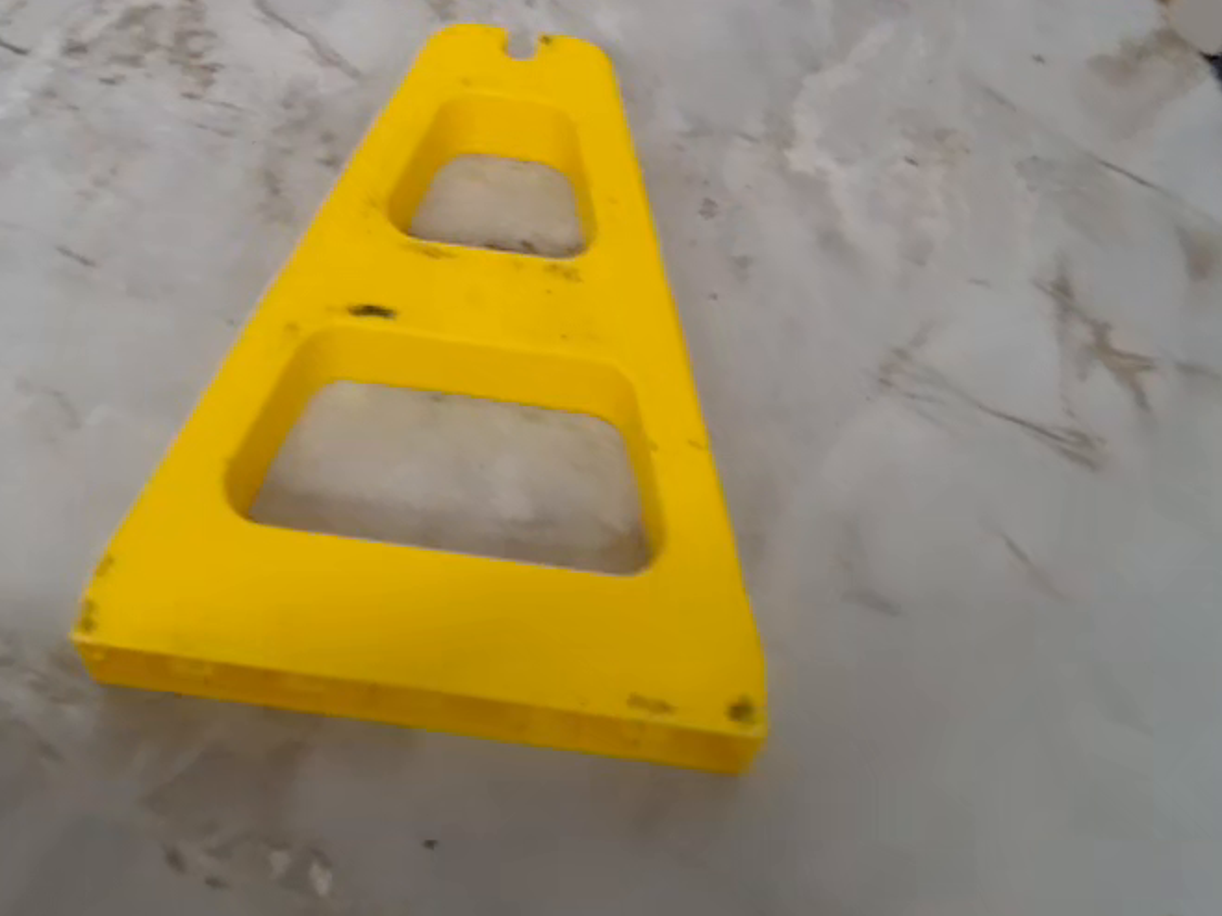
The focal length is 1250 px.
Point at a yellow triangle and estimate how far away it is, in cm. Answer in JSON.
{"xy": [232, 609], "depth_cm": 17.3}
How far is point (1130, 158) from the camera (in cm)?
25.6
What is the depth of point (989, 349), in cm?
22.6
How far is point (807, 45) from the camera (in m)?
0.27
